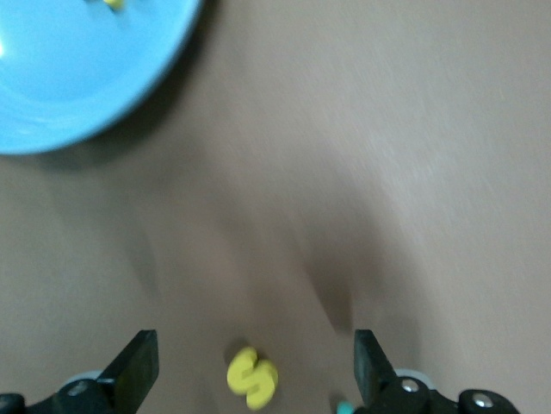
**Question:** How far do I need to slide sideways to line up with the round shallow blue plate @ x=81, y=60?
**Answer:** The left/right gap between the gripper fingers and the round shallow blue plate @ x=81, y=60 measures 0.089 m left.

**Question:** remaining end effector advance to the round shallow blue plate @ x=81, y=60?
**Answer:** Ignoring sideways offset, the round shallow blue plate @ x=81, y=60 is ahead of the fingertips along the tool axis by 0.014 m.

**Question:** Determine, in the wrist camera frame, whether the TCP must shift up or down to point straight at the round shallow blue plate @ x=81, y=60.
**Answer:** In the gripper's camera frame, the direction toward the round shallow blue plate @ x=81, y=60 is up.

